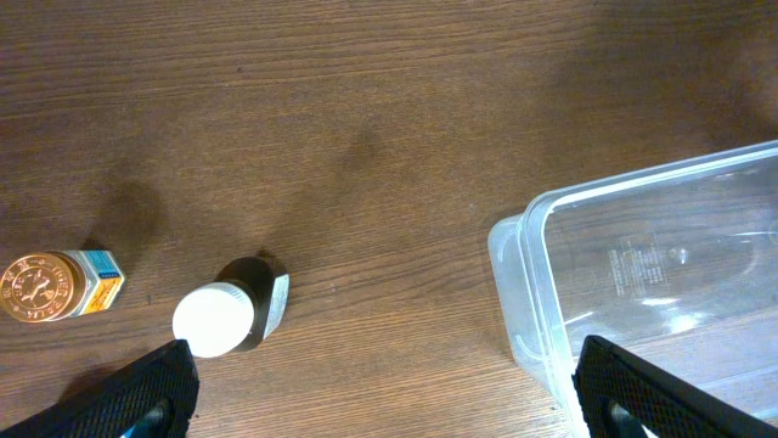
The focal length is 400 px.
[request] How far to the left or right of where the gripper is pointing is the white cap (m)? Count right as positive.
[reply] -0.073
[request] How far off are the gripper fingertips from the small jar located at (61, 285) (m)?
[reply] 0.219
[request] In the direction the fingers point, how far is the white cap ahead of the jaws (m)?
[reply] 0.061
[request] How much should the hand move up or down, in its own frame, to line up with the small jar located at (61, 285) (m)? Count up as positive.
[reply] -0.056
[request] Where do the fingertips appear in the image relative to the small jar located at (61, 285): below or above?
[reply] below
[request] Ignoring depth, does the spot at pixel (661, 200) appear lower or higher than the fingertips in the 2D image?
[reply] higher
